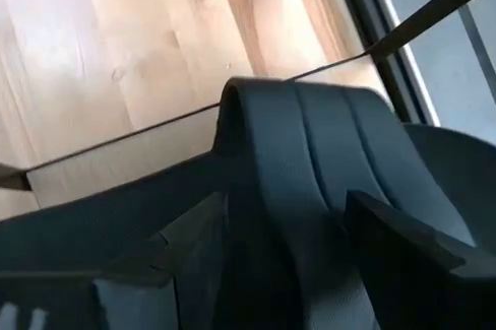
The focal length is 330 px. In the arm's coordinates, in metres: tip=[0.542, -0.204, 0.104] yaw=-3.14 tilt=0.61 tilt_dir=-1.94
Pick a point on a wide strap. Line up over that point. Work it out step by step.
Wide strap: pixel (310, 168)
Going straight down, the gripper lands at: (289, 203)
Offset right in the picture ~ 0.009 m
Offset up in the picture ~ 0.013 m
Picture right, in the arm's axes = (cos(yaw), sin(yaw)) = (cos(-3.14), sin(-3.14)) = (-1.000, -0.002)
Picture up, in the arm's axes = (-sin(yaw), cos(yaw)) = (0.002, -1.000)
Move = offset right * picture right + offset up * picture up = 0.009 * (-1.000, -0.002) + 0.013 * (0.002, -1.000) = (-0.009, -0.013) m
New position = tip + move = (0.542, -0.204) + (-0.009, -0.013) = (0.533, -0.217) m
Distance to move = sqrt((-0.009)**2 + (-0.013)**2) = 0.016 m
Already lined up (within 0.02 m)? 0.016 < 0.02, so yes
